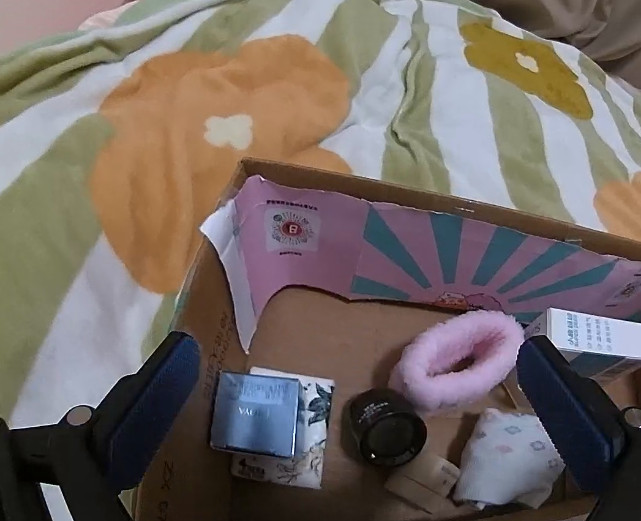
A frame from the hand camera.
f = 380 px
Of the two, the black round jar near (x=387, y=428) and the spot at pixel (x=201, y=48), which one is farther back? The spot at pixel (x=201, y=48)
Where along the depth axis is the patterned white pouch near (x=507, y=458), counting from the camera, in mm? About 161 mm
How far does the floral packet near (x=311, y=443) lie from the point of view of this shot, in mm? About 174 mm
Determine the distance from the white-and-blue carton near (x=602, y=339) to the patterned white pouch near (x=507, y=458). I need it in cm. About 8.6 cm
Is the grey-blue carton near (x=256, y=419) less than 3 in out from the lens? Nope
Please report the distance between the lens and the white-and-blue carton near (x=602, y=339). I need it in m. About 0.166 m
